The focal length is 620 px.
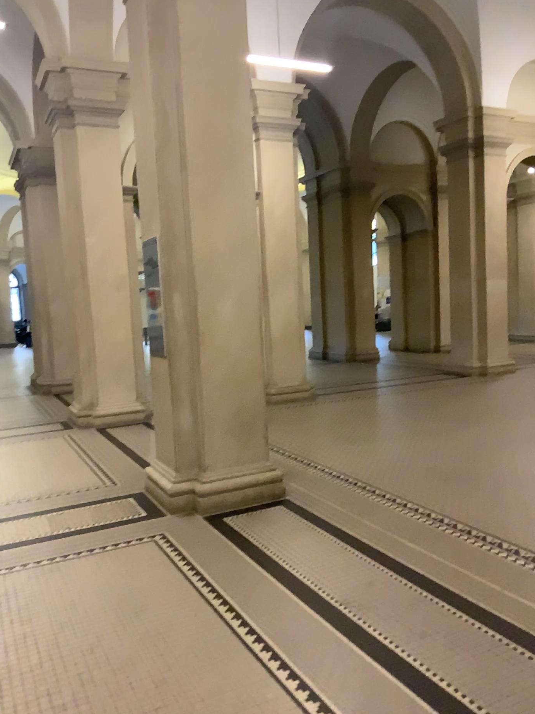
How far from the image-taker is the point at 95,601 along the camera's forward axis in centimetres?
321

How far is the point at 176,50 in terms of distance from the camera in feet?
14.3

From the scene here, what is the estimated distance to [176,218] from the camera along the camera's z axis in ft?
14.8

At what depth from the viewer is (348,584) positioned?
3.28m

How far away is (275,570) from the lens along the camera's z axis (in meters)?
3.50

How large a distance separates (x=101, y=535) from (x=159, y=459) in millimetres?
902

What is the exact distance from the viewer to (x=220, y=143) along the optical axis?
14.8ft

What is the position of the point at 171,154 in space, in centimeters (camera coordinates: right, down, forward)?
(-70, -146, 445)

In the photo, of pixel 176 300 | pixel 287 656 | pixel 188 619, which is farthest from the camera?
pixel 176 300

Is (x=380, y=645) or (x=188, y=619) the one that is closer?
(x=380, y=645)

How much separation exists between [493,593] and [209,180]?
128 inches

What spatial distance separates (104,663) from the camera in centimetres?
265

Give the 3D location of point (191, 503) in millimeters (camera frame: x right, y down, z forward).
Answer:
(-563, 1083, 4574)

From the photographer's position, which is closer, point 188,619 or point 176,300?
point 188,619

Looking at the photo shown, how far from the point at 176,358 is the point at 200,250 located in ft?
2.76

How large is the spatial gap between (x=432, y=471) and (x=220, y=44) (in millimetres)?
3639

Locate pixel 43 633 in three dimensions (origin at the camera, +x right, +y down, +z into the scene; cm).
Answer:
(-106, 130, 291)

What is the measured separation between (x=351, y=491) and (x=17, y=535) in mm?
2394

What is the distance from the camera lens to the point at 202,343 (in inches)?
183

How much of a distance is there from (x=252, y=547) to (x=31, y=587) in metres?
1.28

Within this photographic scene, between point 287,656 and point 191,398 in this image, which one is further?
point 191,398

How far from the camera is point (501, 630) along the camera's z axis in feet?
9.06

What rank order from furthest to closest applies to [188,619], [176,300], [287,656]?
[176,300] → [188,619] → [287,656]
